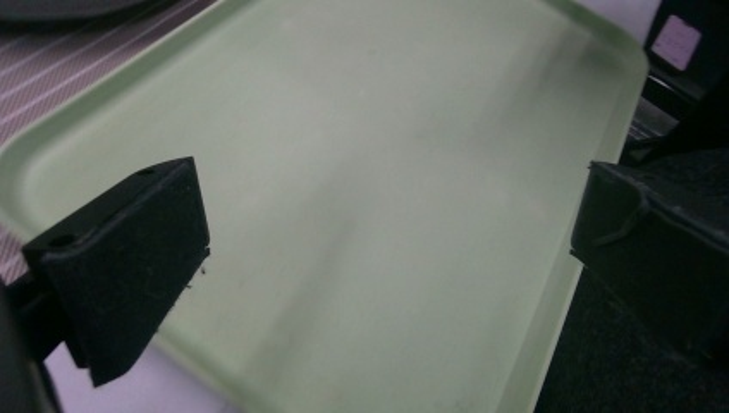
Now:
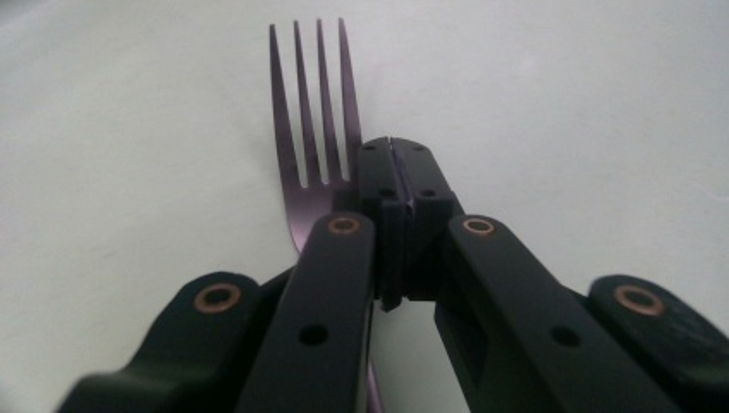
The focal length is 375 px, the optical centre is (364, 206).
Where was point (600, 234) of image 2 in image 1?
[422, 165]
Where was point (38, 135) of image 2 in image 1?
[117, 165]
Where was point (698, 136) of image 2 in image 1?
[464, 111]
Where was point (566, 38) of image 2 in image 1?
[379, 80]
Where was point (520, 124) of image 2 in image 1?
[364, 121]
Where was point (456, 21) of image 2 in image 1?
[319, 83]
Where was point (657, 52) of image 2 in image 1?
[429, 78]
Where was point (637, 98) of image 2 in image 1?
[424, 100]
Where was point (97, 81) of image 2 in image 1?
[143, 138]
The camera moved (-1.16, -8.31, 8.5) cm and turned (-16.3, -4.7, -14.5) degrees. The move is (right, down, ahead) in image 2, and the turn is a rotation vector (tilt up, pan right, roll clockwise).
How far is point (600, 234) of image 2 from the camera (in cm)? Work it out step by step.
In image 1: (422, 165)
Lens distortion: small
Corrected for the turn = (422, 165) rotated by (16.3, 4.7, 14.5) degrees = (483, 72)
Parallax in y = 72 − 234 = -162 px
Pixels from centre = 72 − 206 = -134 px
Depth = (focal length × move down − pixels from centre × move ahead) ÷ parallax = (375 × (-8.31) − (-134) × 8.5) ÷ (-162) = (-3116.25 − (-1139)) ÷ (-162) = -1977.25 ÷ (-162) = 12.2 cm
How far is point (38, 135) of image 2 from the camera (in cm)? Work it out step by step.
In image 1: (117, 165)
Lens distortion: small
Corrected for the turn = (117, 165) rotated by (16.3, 4.7, 14.5) degrees = (170, -6)
Parallax in y = -6 − 135 = -141 px
Pixels from centre = -6 − 206 = -212 px
Depth = (focal length × move down − pixels from centre × move ahead) ÷ parallax = (375 × (-8.31) − (-212) × 8.5) ÷ (-141) = (-3116.25 − (-1802)) ÷ (-141) = -1314.25 ÷ (-141) = 9.3 cm
